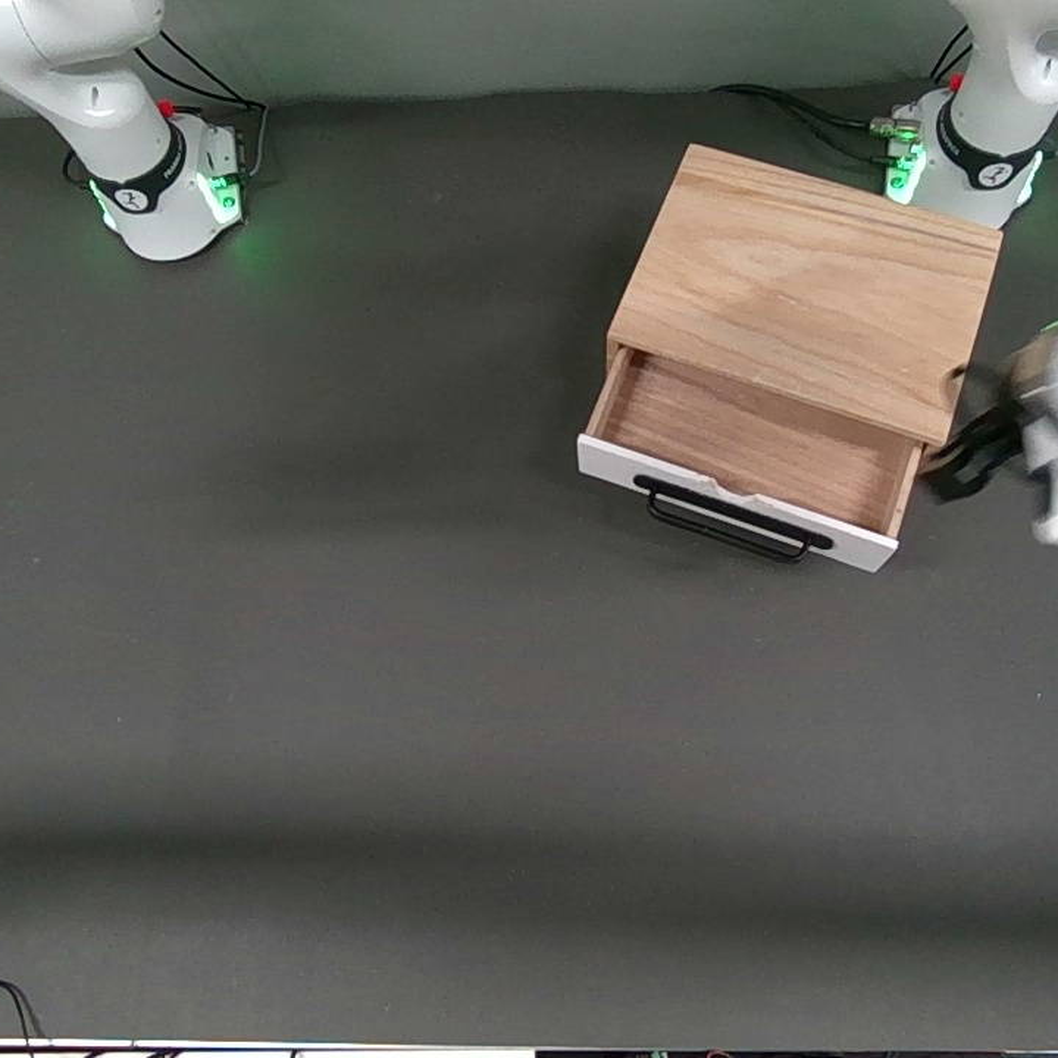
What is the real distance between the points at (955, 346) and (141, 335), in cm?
96.7
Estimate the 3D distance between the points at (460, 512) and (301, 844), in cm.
40.3
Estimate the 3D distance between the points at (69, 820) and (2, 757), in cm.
11.0
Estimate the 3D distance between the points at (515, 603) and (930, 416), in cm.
47.7
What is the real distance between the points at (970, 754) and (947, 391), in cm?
38.1
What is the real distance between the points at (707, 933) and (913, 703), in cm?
32.5
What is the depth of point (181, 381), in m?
1.207
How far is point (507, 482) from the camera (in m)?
1.139
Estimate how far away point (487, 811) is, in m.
1.009
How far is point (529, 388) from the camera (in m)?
1.179
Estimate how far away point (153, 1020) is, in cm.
95.1
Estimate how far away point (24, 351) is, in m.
1.230
